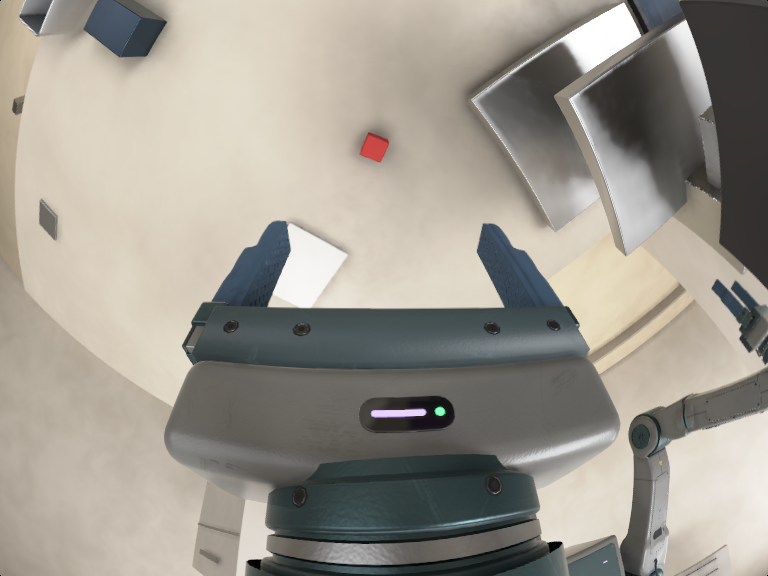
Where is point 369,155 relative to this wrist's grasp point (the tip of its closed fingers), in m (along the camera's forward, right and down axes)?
(0.159, -0.018, -0.128)

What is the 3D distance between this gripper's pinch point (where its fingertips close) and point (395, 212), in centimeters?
24.9

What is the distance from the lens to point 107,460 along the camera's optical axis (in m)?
1.40

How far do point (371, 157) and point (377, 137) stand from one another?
26 millimetres

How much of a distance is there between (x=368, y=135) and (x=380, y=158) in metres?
0.03

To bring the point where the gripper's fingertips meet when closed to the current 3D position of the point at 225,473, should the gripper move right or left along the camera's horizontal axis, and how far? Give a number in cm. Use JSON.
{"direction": "left", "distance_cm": 3.3}

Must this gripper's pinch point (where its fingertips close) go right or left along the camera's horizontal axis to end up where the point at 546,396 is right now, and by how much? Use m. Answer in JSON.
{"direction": "right", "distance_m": 0.036}

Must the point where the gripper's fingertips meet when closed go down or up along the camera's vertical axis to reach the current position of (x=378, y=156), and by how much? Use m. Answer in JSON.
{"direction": "up", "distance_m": 0.127}

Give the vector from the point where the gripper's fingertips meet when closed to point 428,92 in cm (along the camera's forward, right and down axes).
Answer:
(13.4, 5.4, -20.9)

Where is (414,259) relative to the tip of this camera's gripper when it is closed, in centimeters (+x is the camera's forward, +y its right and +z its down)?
(28.6, 4.7, -1.4)

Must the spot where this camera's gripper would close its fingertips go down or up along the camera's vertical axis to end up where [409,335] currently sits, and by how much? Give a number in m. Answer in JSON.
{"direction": "down", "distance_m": 0.042}

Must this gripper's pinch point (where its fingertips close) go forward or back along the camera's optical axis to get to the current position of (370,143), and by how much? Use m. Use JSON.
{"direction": "forward", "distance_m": 0.150}

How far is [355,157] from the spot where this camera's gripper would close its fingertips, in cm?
23.5

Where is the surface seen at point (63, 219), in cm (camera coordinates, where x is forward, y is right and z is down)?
(33.5, -70.3, -15.0)

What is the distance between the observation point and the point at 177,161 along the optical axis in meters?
0.32

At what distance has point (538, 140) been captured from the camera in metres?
0.30

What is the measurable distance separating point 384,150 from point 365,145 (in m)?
0.02

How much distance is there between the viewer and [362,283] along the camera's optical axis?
0.47 meters

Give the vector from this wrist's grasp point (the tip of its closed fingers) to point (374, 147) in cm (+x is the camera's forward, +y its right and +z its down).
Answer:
(15.3, -1.2, -13.6)

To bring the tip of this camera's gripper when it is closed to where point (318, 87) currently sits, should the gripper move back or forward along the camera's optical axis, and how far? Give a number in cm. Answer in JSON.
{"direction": "forward", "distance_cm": 12.5}
